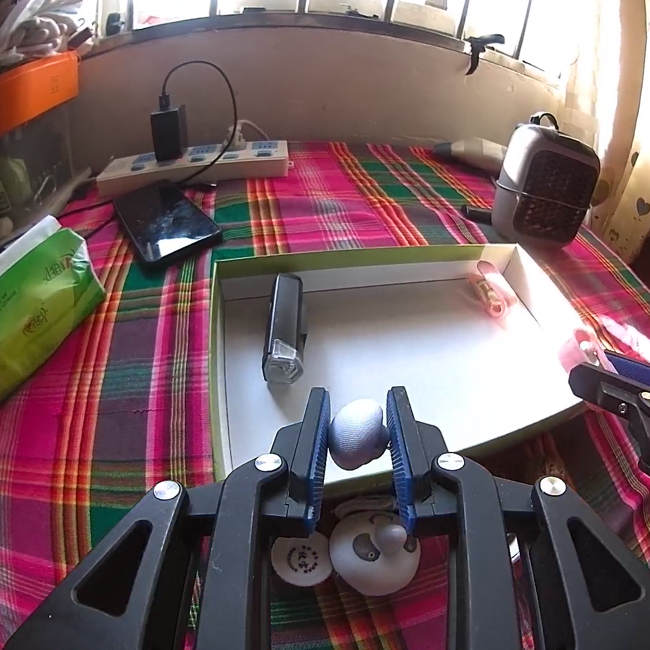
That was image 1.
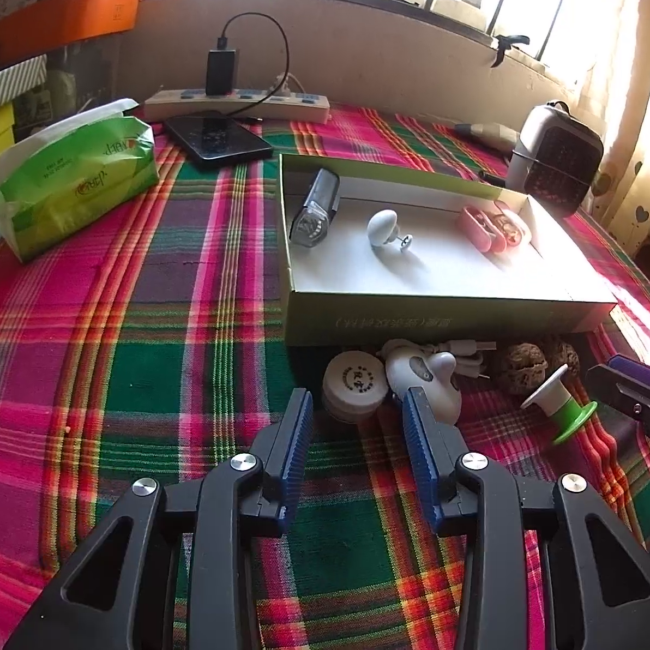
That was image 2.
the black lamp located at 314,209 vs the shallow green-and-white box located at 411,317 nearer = shallow green-and-white box
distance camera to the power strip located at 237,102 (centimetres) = 35.1
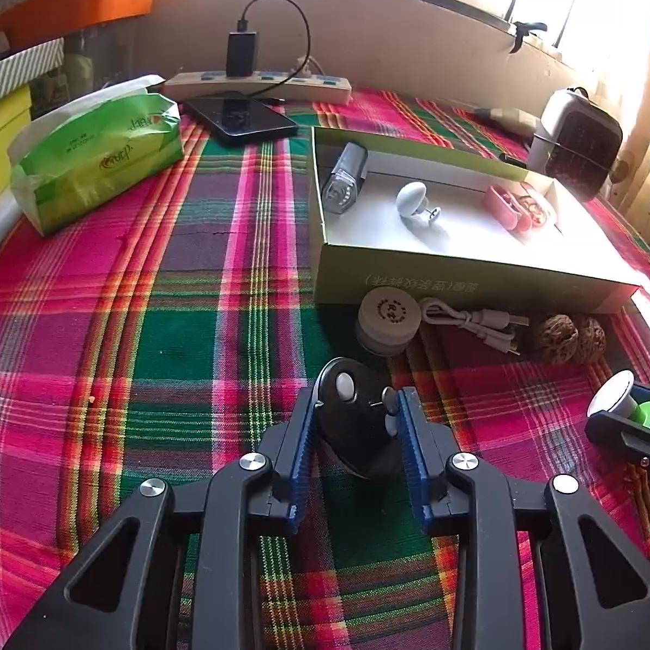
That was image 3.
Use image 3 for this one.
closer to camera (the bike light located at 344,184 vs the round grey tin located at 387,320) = round grey tin
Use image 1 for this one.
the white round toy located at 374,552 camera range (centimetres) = 11.0
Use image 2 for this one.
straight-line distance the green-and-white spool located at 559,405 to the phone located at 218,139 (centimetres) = 35.0
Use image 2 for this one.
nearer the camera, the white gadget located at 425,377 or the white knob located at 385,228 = white gadget
